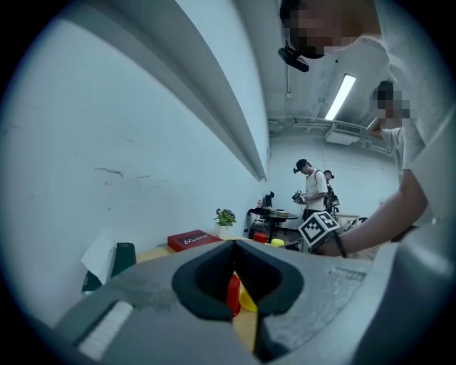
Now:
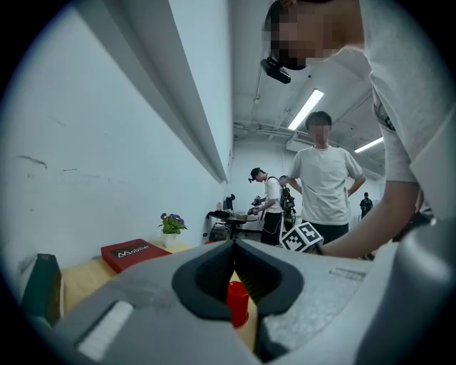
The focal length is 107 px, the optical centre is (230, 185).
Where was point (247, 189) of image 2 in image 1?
[286, 187]
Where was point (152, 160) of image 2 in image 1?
[206, 164]
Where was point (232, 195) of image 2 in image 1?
[271, 193]
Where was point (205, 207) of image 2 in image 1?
[246, 204]
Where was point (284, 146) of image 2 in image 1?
[324, 138]
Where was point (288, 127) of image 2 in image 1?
[325, 118]
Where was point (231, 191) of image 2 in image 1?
[270, 188]
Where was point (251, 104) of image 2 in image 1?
[284, 99]
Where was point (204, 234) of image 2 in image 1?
[245, 230]
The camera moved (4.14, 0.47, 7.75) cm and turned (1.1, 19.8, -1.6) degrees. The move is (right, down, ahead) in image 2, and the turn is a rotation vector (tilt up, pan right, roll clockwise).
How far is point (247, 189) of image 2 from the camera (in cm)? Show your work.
Same point in image 1: (286, 187)
Lens distortion: small
Corrected for the turn = (286, 187) rotated by (-1.1, -19.8, 1.6) degrees = (245, 190)
Disparity in x = 245 - 247 = -2 px, too small to triangulate
Estimated depth ≈ 339.9 cm
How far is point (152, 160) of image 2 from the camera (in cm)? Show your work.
Same point in image 1: (206, 164)
Lens distortion: too large to triangulate
Estimated depth ≈ 43.8 cm
